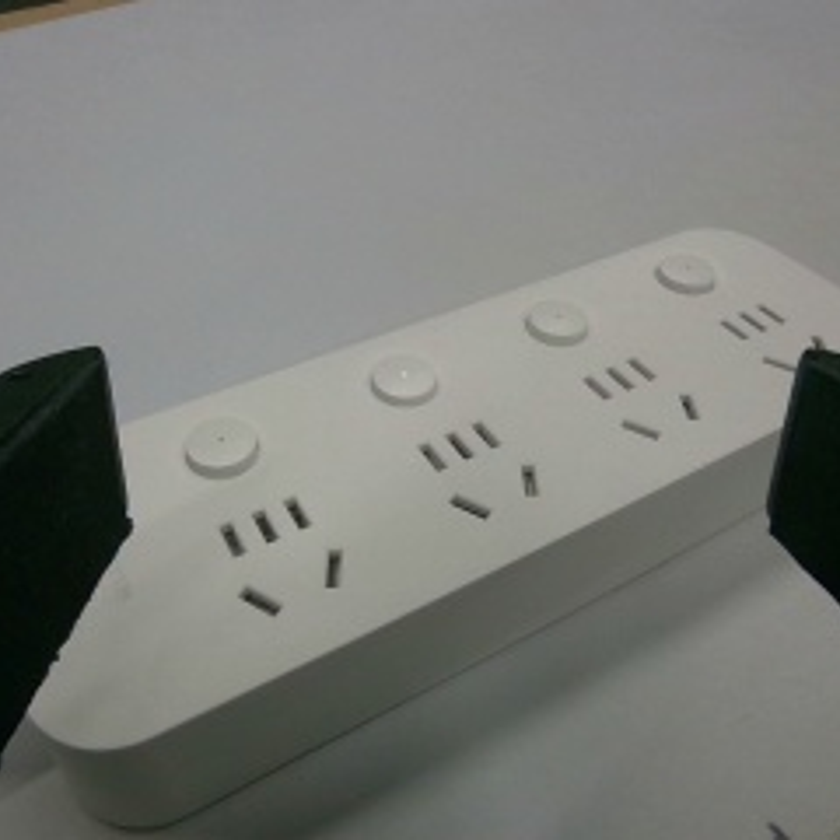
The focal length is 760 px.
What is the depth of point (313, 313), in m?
0.24
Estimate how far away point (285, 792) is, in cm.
13.5
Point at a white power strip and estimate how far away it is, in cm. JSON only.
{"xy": [411, 495], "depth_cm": 14.5}
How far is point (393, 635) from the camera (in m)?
0.13
